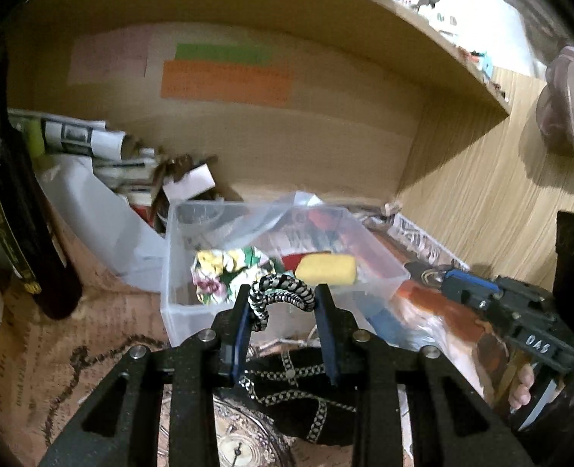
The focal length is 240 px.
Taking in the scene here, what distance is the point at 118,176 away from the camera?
212 mm

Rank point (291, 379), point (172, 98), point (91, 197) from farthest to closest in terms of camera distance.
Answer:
point (172, 98), point (91, 197), point (291, 379)

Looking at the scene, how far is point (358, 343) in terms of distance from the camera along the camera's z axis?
0.072 meters

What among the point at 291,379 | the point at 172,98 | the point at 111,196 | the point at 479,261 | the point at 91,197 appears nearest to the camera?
the point at 291,379

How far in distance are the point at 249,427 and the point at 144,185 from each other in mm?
281

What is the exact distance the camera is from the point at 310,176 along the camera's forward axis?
44.4 centimetres

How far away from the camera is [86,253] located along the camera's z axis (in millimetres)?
168

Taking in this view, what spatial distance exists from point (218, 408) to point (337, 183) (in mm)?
439

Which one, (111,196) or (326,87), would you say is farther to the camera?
(326,87)

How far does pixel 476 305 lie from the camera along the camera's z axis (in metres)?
0.124

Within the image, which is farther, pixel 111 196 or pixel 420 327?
pixel 420 327

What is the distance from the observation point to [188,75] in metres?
0.269

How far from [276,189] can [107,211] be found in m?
0.299

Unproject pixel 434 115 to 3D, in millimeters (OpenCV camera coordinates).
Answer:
(323, -255, 388)

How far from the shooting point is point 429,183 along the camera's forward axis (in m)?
0.433

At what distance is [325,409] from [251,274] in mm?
145

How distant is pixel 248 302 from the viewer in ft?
0.327

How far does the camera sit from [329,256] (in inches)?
10.00

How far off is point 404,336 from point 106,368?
33.3cm

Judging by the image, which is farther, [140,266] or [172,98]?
[172,98]

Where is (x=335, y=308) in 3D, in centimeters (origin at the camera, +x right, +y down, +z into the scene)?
(2.1, 3.2, 9.6)

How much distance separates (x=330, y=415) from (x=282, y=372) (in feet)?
0.187

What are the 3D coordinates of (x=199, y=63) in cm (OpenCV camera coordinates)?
(-12.9, -25.3, 26.3)
